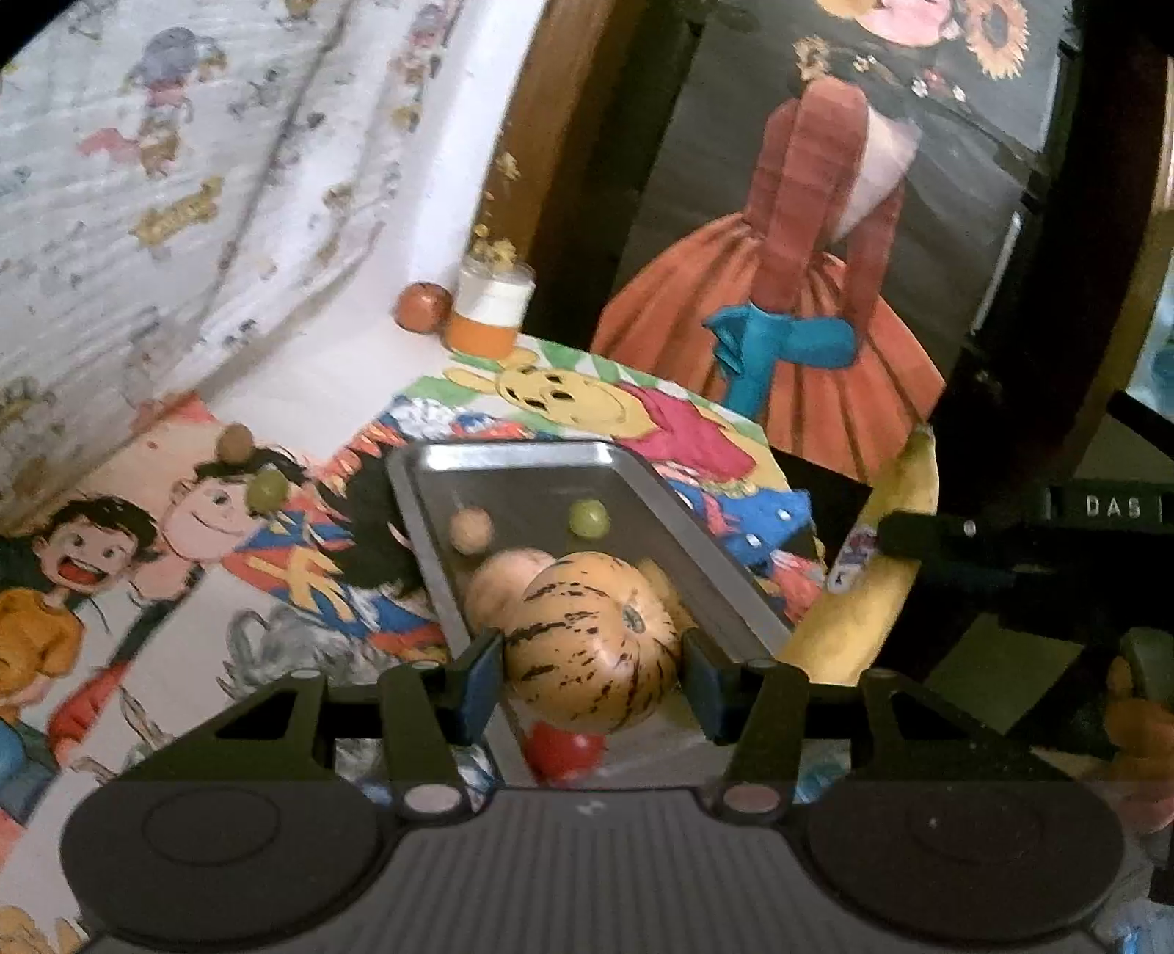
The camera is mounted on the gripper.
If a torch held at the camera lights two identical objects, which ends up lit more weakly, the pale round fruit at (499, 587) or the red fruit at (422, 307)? the red fruit
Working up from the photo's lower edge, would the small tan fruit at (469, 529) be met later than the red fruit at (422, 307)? no
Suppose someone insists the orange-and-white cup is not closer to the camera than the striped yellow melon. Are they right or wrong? right
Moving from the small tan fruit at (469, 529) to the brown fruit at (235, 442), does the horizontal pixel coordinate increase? no
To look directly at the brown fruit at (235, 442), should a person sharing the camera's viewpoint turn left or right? left
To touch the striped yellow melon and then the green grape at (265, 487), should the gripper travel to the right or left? left
